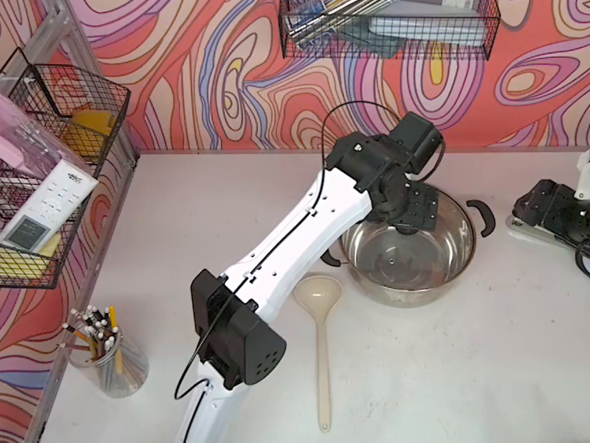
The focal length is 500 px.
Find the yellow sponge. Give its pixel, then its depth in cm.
(16, 261), 65.2 cm
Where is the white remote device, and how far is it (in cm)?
(63, 191), 69.5 cm
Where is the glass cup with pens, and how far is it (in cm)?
(96, 331), 75.0 cm
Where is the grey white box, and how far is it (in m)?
(433, 13), 0.896 m
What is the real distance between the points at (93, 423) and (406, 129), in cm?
71.1
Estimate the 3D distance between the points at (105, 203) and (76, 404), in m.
0.464
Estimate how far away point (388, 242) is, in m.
1.027
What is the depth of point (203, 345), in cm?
57.0
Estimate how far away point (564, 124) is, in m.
1.223
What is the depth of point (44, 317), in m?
0.899
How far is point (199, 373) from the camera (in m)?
0.586
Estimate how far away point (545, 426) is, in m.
0.837
